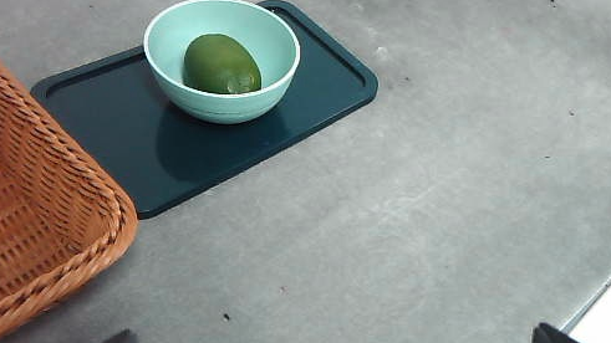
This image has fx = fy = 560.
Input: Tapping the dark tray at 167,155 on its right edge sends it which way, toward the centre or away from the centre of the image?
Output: away from the centre
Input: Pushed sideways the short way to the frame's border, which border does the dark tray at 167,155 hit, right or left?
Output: left
